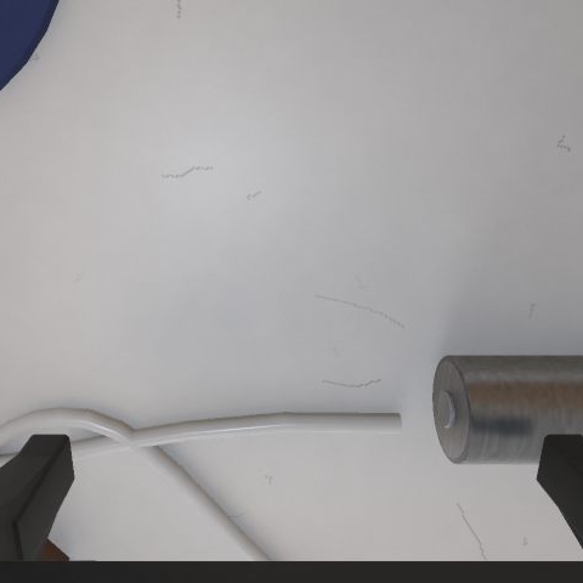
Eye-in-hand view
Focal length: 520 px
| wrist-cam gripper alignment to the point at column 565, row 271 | right 6.7 cm, then up 3.0 cm |
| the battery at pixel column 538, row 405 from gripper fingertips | 5.4 cm |
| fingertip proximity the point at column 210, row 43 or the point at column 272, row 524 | the point at column 272, row 524 |
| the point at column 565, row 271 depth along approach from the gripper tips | 3.3 cm |
